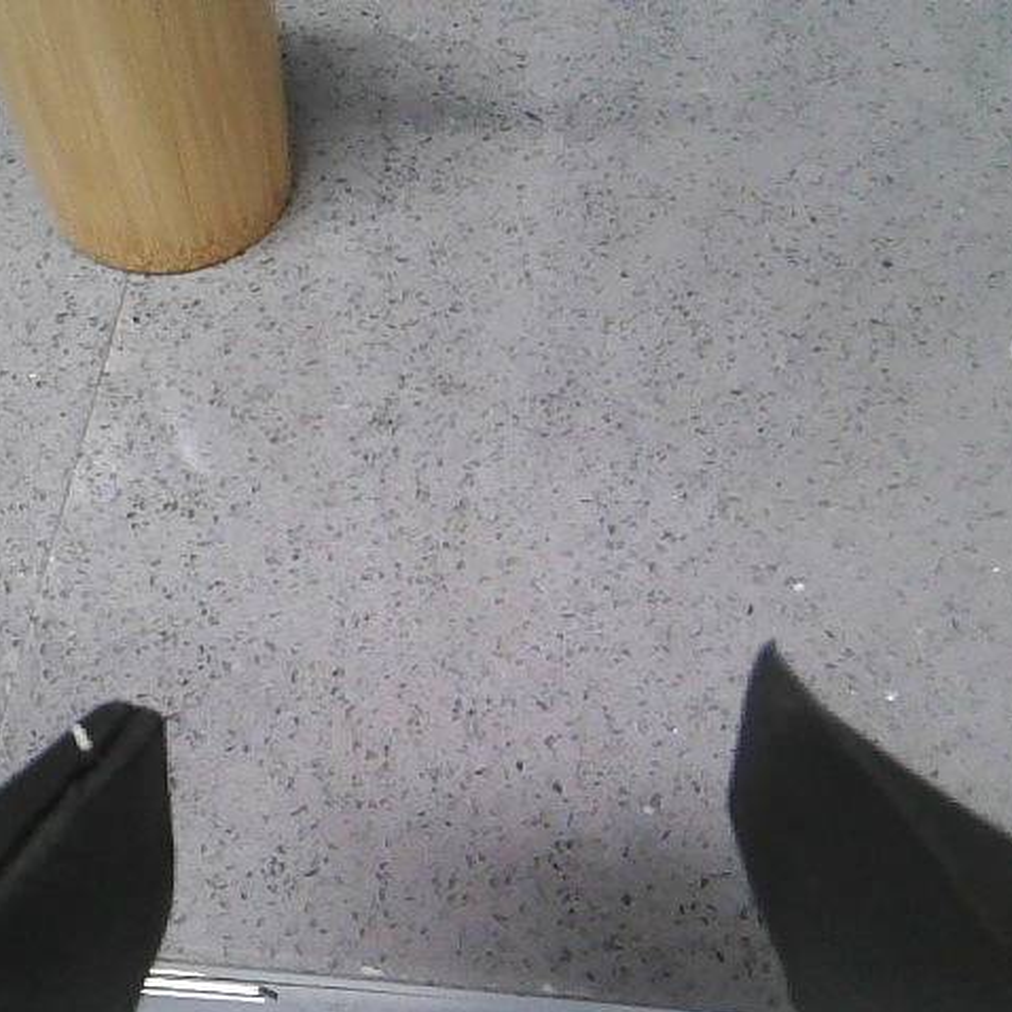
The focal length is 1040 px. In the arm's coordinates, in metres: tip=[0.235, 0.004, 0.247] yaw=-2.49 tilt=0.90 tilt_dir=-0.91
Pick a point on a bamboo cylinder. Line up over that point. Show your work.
Bamboo cylinder: pixel (136, 125)
Spot straight below the gripper: (456, 942)
Gap right in the picture ≈ -0.080 m
Gap up in the picture ≈ 0.192 m
Picture right, in the arm's axes = (cos(yaw), sin(yaw)) = (cos(-2.49), sin(-2.49)) = (-0.795, -0.606)
Picture up, in the arm's axes = (-sin(yaw), cos(yaw)) = (0.606, -0.795)
Move = gap right × picture right + gap up × picture up = -0.080 × (-0.795, -0.606) + 0.192 × (0.606, -0.795) = (0.180, -0.104) m
New position = tip + move = (0.235, 0.004) + (0.180, -0.104) = (0.415, -0.100) m
Length of the move = √(0.180² + (-0.104)²) = 0.208 m
Lined up before the move (within 0.02 m)? 0.208 ≥ 0.02, so no
